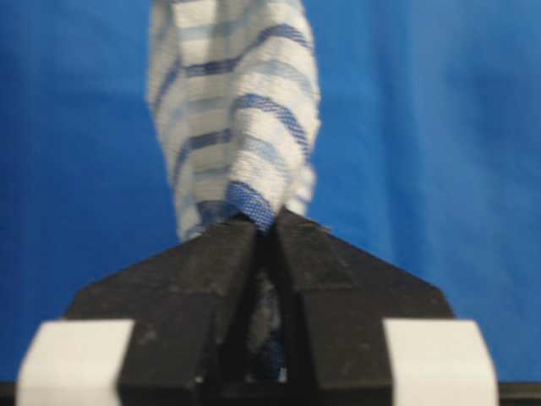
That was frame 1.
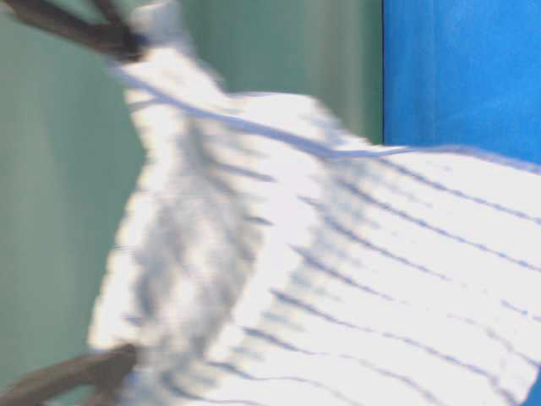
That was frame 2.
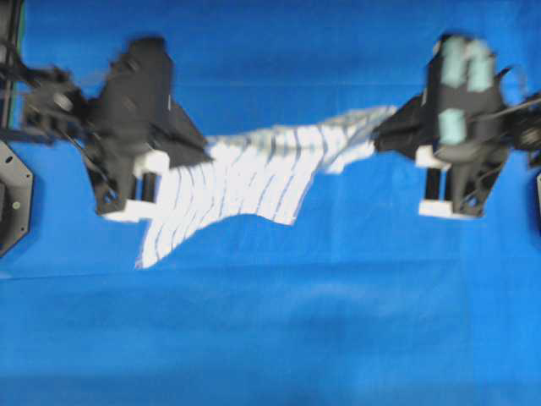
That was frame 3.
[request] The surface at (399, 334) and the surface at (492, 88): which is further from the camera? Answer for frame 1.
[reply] The more distant is the surface at (492, 88).
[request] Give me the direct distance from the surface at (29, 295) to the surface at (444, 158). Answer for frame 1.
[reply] Close to 341 mm.
